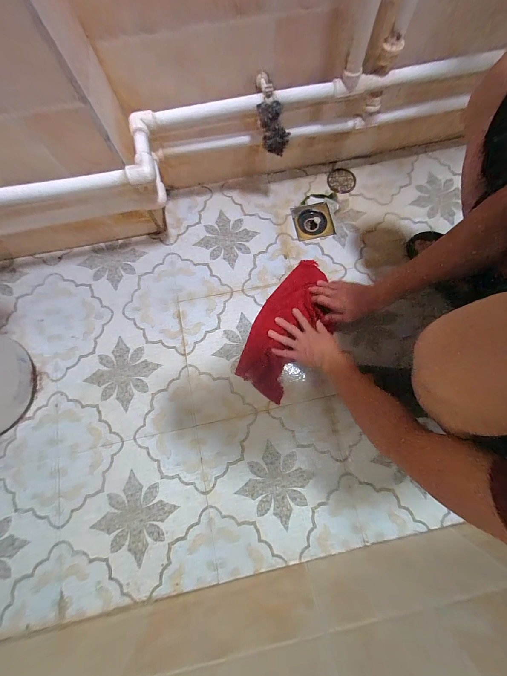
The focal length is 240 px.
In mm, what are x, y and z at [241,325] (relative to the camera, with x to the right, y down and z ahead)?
(-30, -30, 596)

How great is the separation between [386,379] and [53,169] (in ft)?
2.498

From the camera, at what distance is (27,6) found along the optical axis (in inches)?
10.54

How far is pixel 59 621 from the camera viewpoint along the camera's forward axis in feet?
1.469

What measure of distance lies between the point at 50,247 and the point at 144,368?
0.388 metres

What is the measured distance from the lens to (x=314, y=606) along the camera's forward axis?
38.3 centimetres

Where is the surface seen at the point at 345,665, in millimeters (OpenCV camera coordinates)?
(114, 405, 301)

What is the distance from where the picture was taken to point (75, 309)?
23.24 inches

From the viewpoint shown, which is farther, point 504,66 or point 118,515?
point 118,515

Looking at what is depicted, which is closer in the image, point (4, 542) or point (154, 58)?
point (154, 58)

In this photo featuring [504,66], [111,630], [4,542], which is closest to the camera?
[504,66]

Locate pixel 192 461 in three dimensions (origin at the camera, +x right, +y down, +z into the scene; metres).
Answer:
(-0.131, 0.265, 0.523)

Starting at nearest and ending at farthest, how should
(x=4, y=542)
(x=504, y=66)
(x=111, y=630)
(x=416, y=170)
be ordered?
(x=504, y=66)
(x=111, y=630)
(x=4, y=542)
(x=416, y=170)

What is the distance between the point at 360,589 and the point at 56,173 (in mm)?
891

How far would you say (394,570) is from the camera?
16.42 inches

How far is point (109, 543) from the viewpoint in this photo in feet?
1.589

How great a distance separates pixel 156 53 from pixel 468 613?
0.963 m

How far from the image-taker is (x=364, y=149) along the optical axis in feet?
2.206

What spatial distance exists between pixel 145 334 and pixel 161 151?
1.297 ft

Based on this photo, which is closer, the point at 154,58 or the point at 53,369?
the point at 154,58

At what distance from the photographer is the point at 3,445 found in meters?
0.515

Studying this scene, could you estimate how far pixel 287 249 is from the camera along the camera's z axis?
0.641m

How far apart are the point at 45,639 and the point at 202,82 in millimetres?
1052
